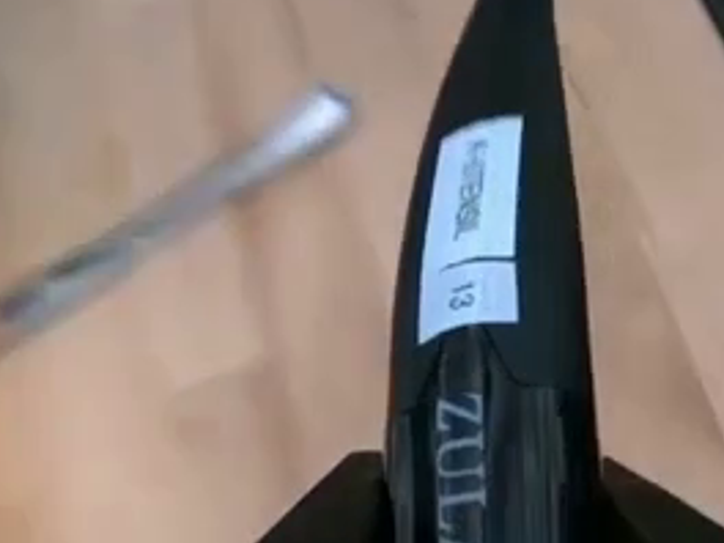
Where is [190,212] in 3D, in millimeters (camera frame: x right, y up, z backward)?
(-70, 23, -371)

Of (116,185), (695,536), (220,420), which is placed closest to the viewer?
(695,536)

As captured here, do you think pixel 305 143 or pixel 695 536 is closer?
pixel 695 536

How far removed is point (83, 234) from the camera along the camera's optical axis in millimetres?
381

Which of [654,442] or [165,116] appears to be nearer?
[654,442]

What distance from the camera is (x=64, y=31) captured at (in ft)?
1.413

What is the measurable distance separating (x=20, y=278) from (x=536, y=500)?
342 millimetres

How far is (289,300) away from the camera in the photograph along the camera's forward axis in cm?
34.4

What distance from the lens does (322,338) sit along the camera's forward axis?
0.334m

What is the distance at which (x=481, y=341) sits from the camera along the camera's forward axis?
0.084 m

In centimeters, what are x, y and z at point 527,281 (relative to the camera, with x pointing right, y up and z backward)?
(1.6, -0.1, -8.7)

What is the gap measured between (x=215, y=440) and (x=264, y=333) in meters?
0.044

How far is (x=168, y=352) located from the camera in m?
0.348

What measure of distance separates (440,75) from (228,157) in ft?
0.306

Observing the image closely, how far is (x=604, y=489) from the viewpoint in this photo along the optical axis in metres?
0.088

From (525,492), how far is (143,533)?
270mm

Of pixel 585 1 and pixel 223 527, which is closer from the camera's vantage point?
pixel 223 527

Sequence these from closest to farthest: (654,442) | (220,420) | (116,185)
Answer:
1. (654,442)
2. (220,420)
3. (116,185)

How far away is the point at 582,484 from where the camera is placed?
0.082 m

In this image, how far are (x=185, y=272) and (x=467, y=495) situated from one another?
0.293 meters

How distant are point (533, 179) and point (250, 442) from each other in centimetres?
24.9

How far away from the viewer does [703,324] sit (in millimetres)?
299

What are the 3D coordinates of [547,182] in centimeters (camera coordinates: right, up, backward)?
(2.0, 0.9, -9.4)
